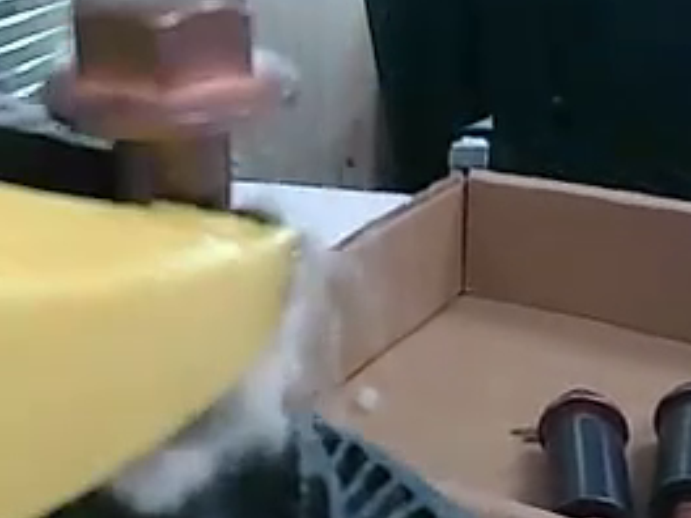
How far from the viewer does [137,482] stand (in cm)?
11.2

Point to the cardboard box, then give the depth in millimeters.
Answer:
(501, 317), 380 millimeters

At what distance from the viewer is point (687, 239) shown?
1.108ft

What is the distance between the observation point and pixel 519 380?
35.2 centimetres

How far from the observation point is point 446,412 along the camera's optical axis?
1.128 feet

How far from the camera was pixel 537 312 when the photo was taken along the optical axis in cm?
38.0

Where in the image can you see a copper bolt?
(166, 74)

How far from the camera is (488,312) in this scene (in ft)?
1.261

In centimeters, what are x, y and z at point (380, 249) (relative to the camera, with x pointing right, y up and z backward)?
(1.1, 0.3, -37.5)

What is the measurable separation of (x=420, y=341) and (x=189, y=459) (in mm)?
268

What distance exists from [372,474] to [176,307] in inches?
1.56

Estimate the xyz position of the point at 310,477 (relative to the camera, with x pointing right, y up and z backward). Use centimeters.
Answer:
(-0.4, -2.3, -12.3)

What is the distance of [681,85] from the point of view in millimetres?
734

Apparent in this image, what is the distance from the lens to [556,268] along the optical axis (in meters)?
0.369
